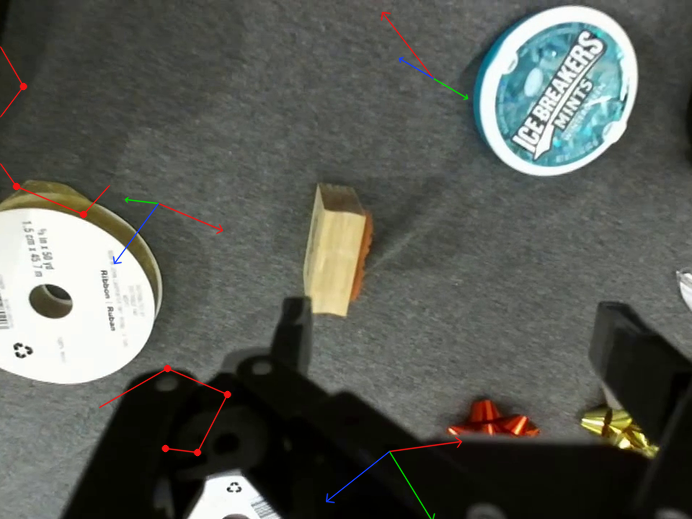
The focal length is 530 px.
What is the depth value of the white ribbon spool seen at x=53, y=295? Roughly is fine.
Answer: 28 cm.
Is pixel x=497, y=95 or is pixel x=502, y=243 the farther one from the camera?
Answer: Pixel x=502, y=243.
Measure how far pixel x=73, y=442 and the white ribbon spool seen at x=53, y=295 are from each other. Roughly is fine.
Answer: 11 cm.
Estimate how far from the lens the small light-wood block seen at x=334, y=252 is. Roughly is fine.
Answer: 24 cm.
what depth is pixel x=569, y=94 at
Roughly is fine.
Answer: 25 cm.
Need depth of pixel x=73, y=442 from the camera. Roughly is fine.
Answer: 33 cm.
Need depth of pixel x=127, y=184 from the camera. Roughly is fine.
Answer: 27 cm.
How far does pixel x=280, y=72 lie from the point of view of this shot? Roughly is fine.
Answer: 25 cm.
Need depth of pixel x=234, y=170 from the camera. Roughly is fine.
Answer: 27 cm.
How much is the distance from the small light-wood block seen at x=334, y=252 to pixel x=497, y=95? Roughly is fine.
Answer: 11 cm.
